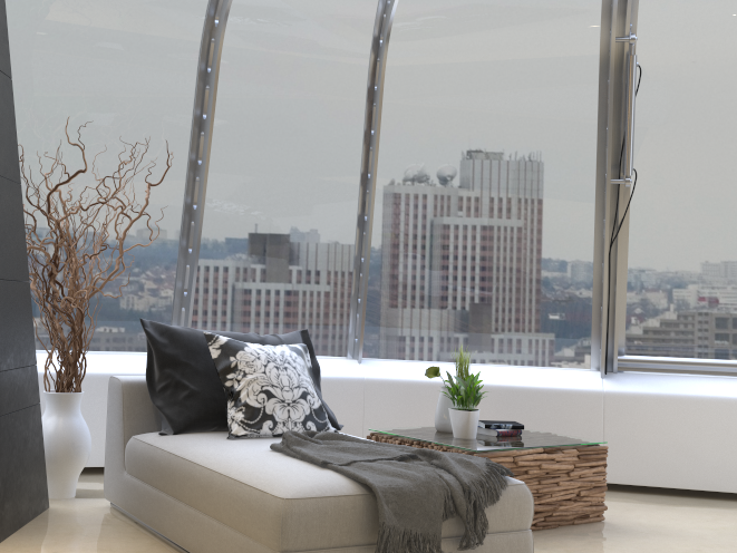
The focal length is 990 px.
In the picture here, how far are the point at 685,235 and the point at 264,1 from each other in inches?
123

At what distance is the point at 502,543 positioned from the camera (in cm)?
398

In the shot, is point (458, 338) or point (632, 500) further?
point (458, 338)

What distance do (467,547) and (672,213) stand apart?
11.5ft

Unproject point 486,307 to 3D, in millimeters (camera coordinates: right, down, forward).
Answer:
(818, 212, 6969)

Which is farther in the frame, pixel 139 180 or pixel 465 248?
pixel 465 248

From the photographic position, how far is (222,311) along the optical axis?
22.3ft

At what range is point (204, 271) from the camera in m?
6.67

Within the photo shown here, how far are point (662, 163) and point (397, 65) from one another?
184cm

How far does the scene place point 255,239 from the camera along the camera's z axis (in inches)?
265

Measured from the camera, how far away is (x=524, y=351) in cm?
700

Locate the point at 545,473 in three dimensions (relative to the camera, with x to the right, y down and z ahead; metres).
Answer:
(0.90, 1.00, 5.16)

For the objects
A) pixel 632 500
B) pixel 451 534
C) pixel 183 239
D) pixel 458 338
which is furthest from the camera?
pixel 458 338

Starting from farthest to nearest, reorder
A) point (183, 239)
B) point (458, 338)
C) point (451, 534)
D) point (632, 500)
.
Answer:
point (458, 338), point (183, 239), point (632, 500), point (451, 534)

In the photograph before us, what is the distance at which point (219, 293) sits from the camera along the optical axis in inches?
266

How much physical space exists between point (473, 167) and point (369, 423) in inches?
73.2

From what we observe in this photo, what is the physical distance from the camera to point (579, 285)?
22.3ft

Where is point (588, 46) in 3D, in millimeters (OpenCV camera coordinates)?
(1401, -1474, 6400)

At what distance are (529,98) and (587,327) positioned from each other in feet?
5.26

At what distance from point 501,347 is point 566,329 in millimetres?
466

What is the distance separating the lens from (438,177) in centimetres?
680

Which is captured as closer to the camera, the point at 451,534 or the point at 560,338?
the point at 451,534

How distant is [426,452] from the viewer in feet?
13.5
